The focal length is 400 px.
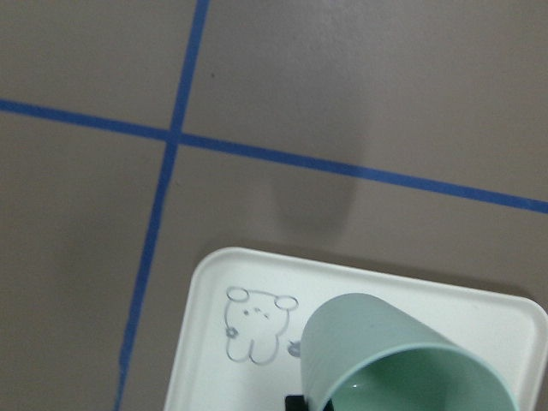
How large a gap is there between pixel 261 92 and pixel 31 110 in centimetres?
17.4

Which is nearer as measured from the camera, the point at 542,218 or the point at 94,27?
the point at 94,27

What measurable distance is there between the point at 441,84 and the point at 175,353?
1.032 feet

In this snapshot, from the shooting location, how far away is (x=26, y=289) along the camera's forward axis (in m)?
0.311

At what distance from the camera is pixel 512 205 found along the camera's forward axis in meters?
0.340

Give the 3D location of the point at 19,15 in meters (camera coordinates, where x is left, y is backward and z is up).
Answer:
(0.186, -0.286, 0.137)

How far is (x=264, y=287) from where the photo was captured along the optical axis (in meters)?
0.325

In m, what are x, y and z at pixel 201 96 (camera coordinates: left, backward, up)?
(0.057, -0.310, 0.085)

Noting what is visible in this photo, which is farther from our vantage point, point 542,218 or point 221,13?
point 542,218

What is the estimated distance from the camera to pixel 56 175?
30.3 cm

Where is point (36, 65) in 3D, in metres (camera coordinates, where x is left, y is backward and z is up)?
(0.176, -0.292, 0.103)

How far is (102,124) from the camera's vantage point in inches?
11.88

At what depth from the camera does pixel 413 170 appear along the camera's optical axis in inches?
12.98

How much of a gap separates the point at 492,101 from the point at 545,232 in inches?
4.89

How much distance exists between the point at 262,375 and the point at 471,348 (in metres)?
0.178

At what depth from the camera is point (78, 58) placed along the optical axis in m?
0.295

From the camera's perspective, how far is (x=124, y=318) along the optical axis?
322mm

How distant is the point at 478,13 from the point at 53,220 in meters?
0.386

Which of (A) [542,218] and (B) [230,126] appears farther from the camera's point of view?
(A) [542,218]

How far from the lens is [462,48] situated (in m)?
0.329

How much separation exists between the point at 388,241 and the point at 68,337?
10.78 inches
